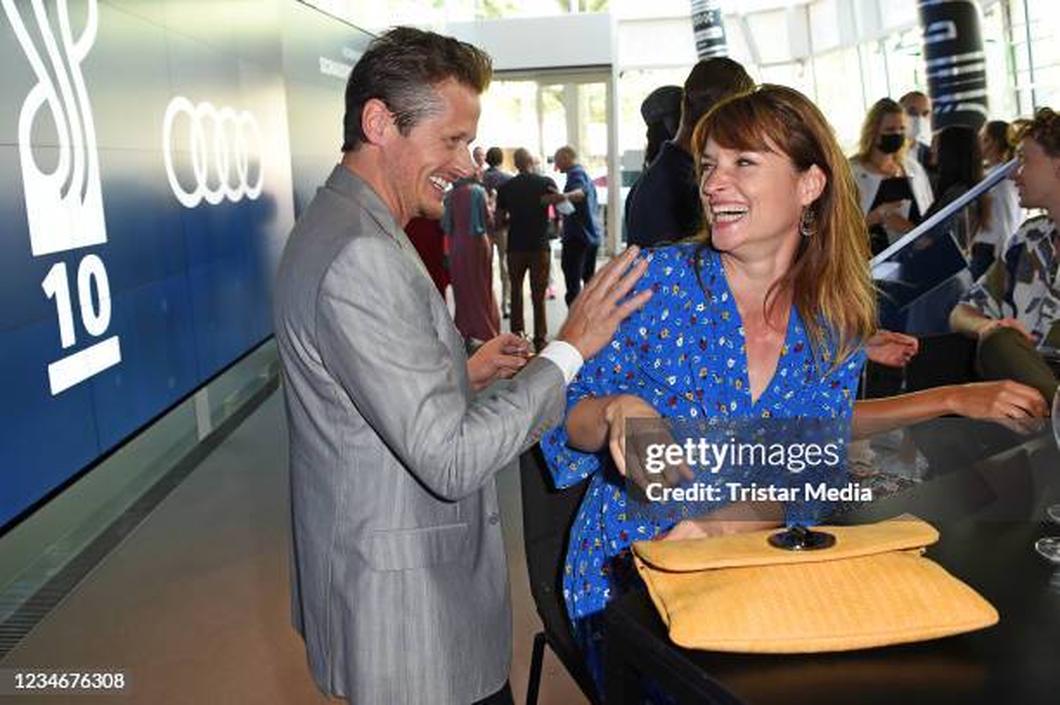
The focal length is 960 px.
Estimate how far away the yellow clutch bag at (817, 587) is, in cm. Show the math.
Edges: (661, 619), (978, 592)
Actual span ≈ 32.5 cm
Span in the image = √((978 - 661)² + (619 - 592)²) = 318 px
Distance from the camera = focal length · actual span / span in the image = 960 · 32.5 / 318 = 98.1 cm
